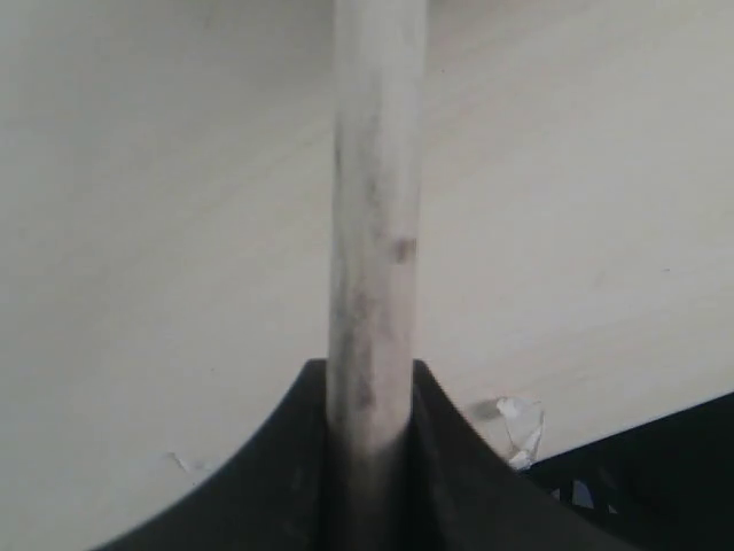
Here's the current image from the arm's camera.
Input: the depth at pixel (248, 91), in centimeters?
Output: 26.1
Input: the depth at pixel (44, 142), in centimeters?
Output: 28.0
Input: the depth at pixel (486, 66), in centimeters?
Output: 24.5
